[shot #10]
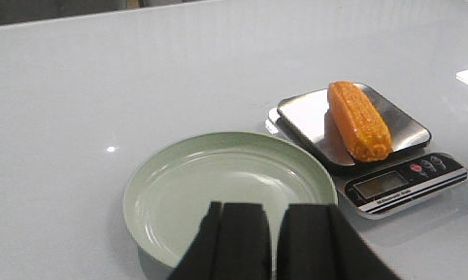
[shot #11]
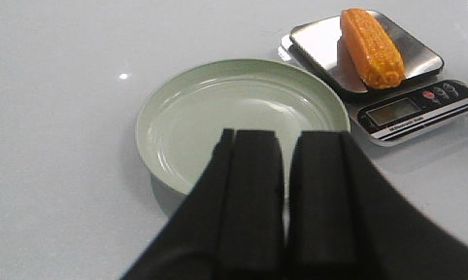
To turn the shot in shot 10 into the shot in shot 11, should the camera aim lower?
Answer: yes
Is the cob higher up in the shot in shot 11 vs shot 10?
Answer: yes
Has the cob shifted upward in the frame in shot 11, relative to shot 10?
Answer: yes
